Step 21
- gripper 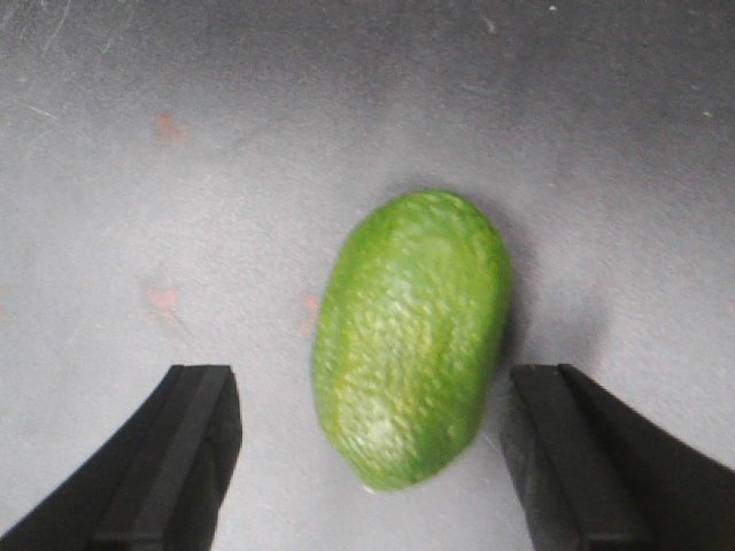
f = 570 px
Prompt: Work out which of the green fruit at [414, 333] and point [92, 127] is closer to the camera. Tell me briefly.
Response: The green fruit at [414, 333].

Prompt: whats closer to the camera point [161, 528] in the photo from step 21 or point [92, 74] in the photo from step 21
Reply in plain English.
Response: Point [161, 528] in the photo from step 21, by the look of it.

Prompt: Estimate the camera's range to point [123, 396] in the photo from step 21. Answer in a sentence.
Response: I'd estimate 20.0 cm.

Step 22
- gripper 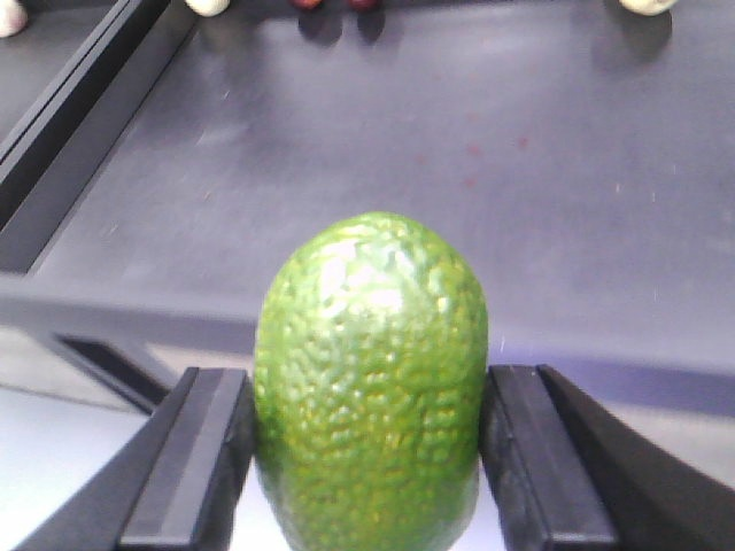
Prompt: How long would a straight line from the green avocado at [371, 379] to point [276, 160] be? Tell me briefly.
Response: ~65.4 cm

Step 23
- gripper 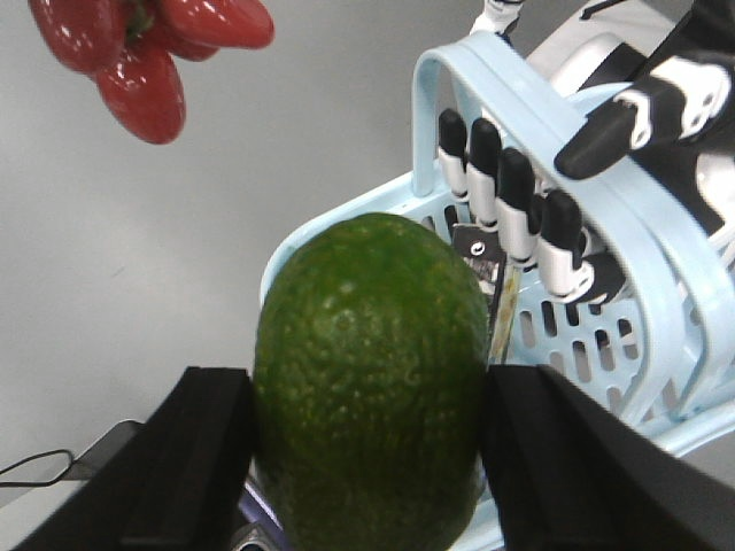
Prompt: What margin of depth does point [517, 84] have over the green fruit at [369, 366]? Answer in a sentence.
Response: Point [517, 84] is 17.5 cm farther back.

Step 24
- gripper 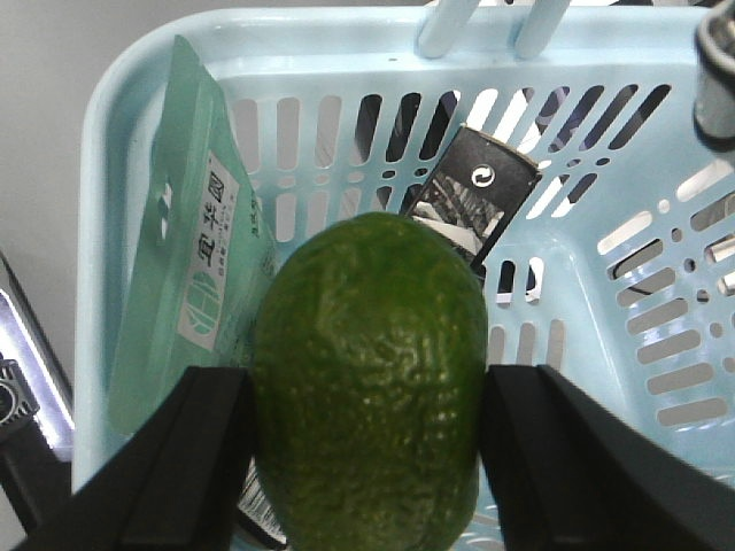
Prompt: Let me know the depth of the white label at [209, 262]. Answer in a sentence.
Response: It's about 19.1 cm away.

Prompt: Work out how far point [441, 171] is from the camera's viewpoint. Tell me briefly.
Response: 26.6 cm.

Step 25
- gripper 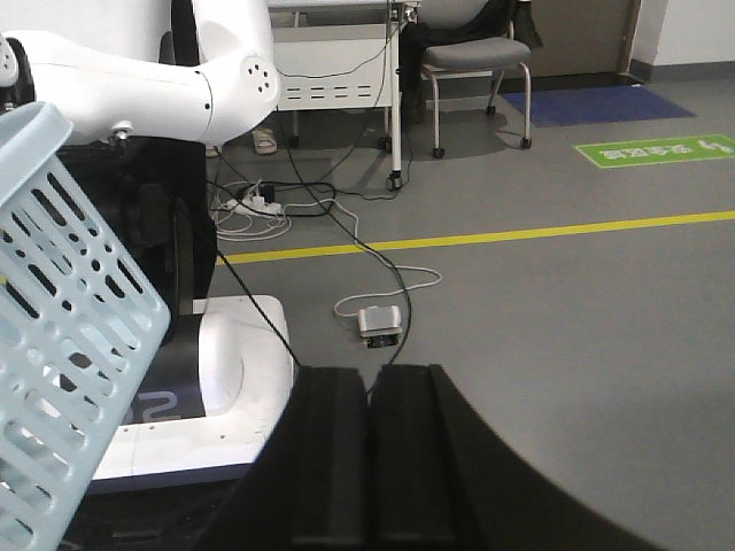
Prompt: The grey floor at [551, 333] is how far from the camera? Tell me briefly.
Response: 155.6 cm or so.

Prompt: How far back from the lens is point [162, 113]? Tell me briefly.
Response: Around 53.6 cm.

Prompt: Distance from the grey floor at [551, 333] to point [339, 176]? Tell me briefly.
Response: Roughly 128.8 cm in a straight line.

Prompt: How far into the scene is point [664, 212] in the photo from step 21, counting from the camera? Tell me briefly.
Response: Close to 16.0 cm.

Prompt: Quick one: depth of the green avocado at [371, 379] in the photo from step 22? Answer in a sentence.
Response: The green avocado at [371, 379] in the photo from step 22 sits about 10.5 cm away.

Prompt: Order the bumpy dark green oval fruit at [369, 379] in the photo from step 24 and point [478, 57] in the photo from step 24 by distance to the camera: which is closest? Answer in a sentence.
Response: The bumpy dark green oval fruit at [369, 379] in the photo from step 24 is closer.

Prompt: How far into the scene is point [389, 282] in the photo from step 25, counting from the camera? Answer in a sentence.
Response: That's 178.4 cm.

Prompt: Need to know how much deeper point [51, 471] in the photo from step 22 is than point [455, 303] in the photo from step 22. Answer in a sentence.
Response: I'd say 114.2 cm.

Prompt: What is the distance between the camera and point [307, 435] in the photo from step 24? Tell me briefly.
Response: Somewhere near 10.7 cm.

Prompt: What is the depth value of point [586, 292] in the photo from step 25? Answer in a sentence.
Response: I'd say 171.4 cm.

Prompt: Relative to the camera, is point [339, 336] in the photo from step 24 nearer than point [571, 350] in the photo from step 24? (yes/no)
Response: yes

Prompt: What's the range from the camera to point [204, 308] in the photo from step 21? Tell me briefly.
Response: Maybe 19.6 cm.

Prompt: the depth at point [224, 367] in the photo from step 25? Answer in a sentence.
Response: The depth is 92.3 cm.

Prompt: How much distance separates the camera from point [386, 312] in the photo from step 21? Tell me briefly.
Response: About 14.7 cm from the camera.

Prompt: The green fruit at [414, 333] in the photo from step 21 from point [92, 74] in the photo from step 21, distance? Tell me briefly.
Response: About 15.9 cm apart.

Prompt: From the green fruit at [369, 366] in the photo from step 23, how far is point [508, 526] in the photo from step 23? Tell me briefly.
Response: 3.6 cm

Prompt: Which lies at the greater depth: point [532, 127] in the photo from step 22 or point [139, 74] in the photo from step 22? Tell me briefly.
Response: Point [139, 74] in the photo from step 22, by depth.

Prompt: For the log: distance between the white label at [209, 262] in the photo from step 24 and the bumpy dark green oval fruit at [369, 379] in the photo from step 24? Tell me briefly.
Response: Roughly 10.4 cm.

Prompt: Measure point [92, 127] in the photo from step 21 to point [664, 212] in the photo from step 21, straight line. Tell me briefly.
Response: Close to 18.7 cm.

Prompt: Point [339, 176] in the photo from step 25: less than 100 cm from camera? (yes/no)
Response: no

